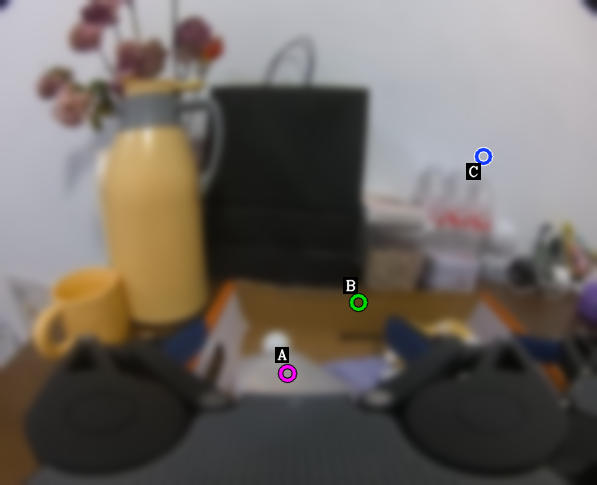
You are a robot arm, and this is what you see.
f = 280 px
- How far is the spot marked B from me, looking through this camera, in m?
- The camera is 0.320 meters from the spot marked B.
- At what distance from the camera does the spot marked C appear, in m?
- About 0.493 meters.
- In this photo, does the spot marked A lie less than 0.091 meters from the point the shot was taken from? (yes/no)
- no
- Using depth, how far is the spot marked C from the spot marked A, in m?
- About 0.595 meters apart.
